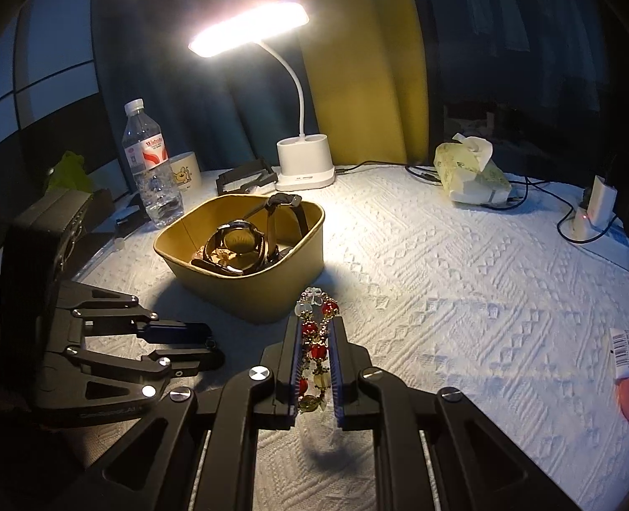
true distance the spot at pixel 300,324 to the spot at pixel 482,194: 28.7 cm
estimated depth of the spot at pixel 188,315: 21.2 cm
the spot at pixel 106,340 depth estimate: 19.2 cm
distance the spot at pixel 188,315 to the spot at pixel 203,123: 51.4 cm
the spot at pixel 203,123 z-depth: 52.3 cm
